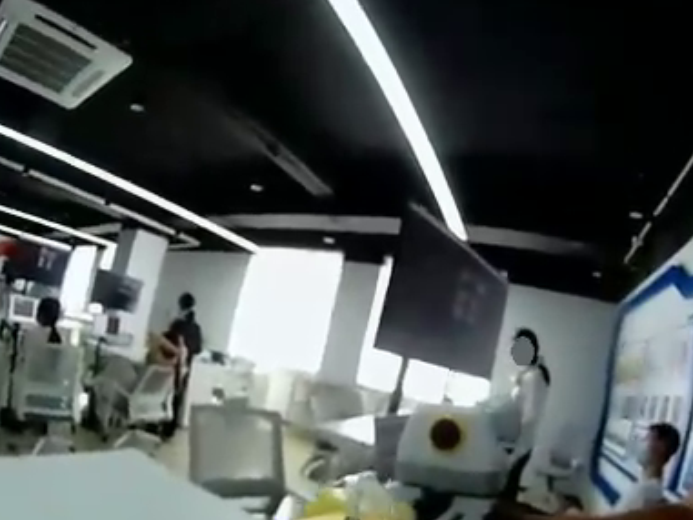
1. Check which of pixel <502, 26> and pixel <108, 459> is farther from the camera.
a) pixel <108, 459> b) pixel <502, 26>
b
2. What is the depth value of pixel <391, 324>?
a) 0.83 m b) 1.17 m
a
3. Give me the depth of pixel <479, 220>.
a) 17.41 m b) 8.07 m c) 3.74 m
c
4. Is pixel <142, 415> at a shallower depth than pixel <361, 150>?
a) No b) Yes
b
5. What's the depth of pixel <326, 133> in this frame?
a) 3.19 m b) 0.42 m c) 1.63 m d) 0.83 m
a
